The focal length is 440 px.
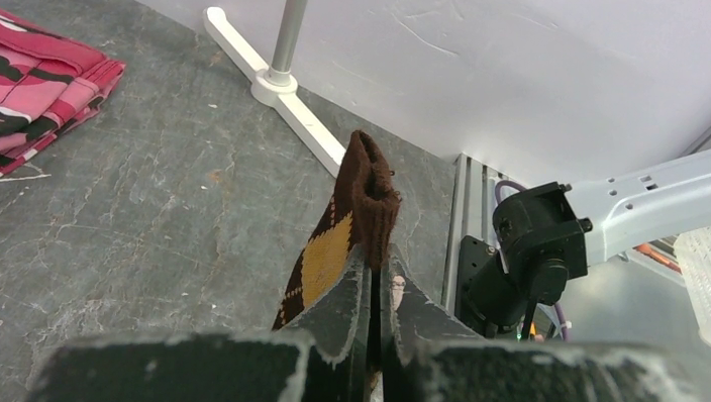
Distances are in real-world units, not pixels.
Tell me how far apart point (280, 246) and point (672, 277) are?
66.3 cm

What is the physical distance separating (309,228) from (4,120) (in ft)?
0.87

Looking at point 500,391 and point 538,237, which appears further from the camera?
point 538,237

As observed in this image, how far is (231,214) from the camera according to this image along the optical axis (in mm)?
427

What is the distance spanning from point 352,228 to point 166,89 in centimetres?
46.6

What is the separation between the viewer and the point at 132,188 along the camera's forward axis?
0.40 meters

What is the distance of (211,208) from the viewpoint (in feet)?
1.39

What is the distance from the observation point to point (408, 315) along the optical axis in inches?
3.37

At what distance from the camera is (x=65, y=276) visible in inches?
12.79

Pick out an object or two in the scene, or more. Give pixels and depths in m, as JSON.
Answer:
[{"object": "sock", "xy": [347, 223], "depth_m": 0.143}]

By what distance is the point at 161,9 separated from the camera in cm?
67.1

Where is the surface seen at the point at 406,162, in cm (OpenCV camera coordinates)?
(7.4, -5.6, 62.2)

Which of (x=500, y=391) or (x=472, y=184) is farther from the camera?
(x=472, y=184)

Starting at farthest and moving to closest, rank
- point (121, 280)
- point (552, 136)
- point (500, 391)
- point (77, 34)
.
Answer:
point (552, 136) > point (77, 34) > point (121, 280) > point (500, 391)

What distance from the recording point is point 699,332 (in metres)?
0.60

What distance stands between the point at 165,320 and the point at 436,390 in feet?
1.11

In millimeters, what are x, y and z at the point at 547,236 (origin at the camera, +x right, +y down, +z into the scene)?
(160, 30, 352)

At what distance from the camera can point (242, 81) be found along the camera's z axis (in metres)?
0.60
